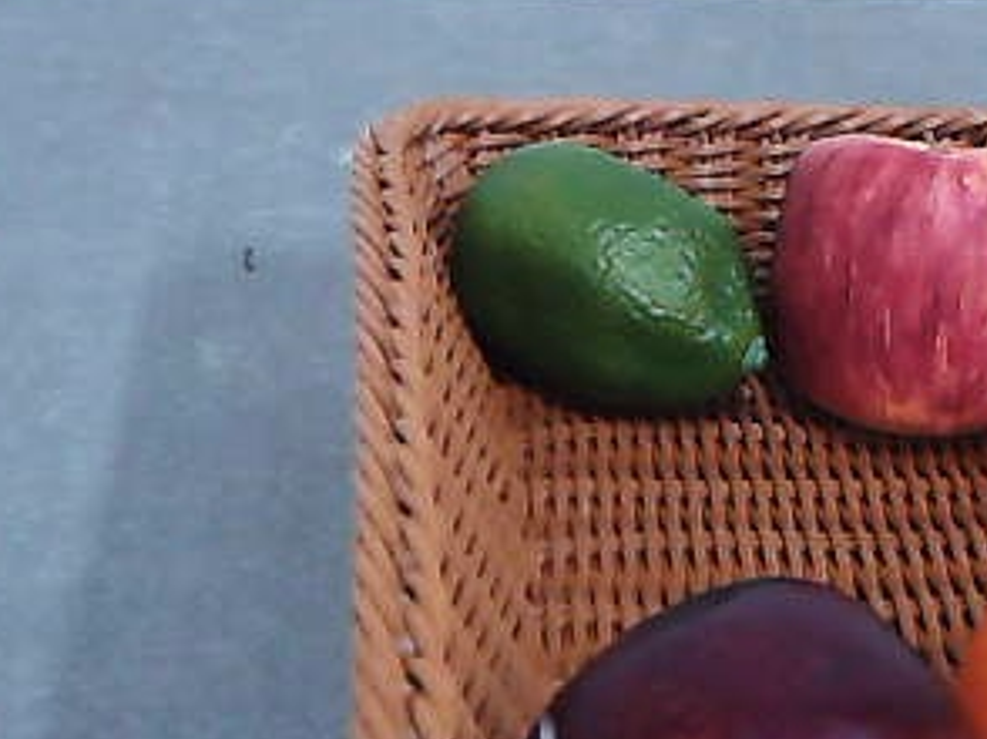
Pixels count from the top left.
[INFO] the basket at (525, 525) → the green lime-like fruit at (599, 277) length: 6 centimeters
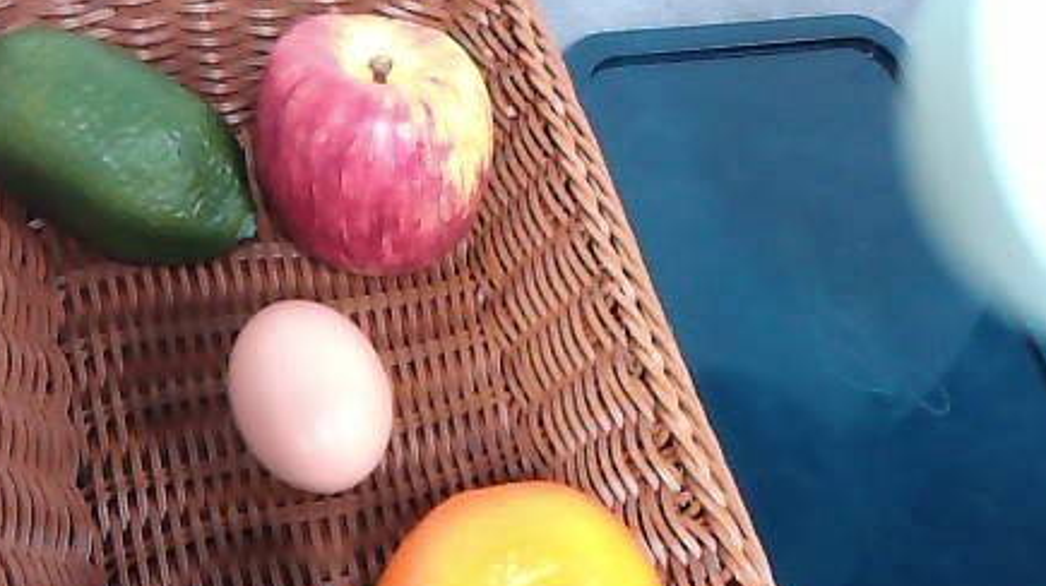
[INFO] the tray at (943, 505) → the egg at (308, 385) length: 23 centimeters
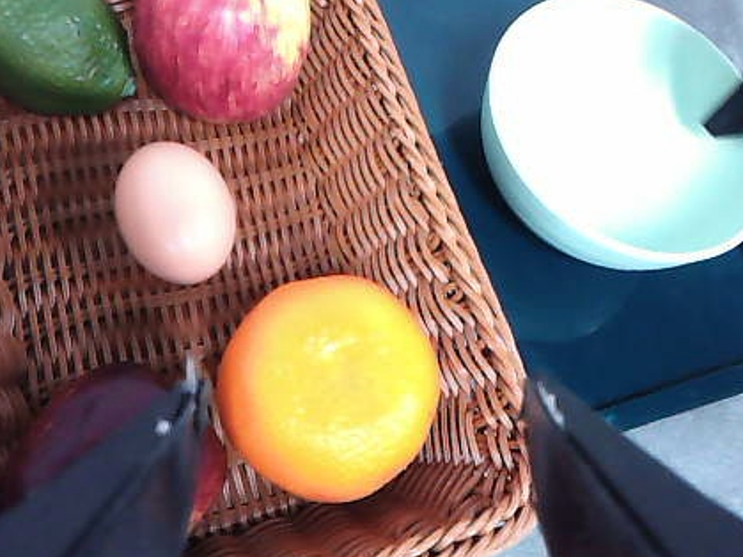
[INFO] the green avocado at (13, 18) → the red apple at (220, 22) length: 8 centimeters
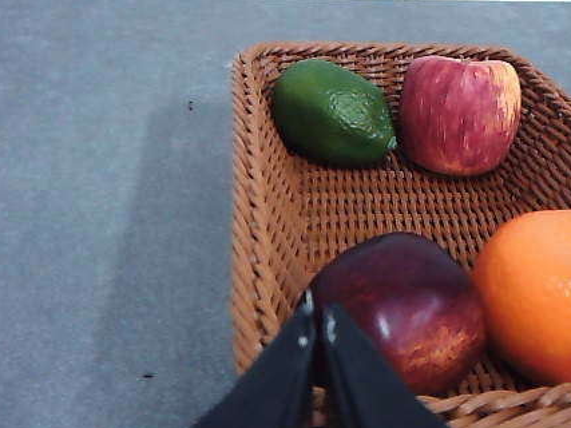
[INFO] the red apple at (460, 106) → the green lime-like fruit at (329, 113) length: 7 centimeters
